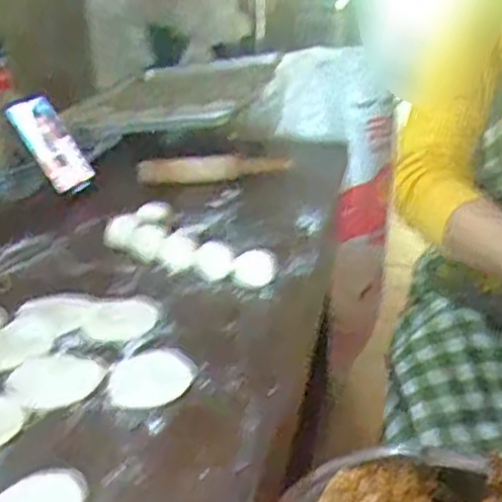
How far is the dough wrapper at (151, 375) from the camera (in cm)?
60.2
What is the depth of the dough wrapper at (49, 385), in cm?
59.8
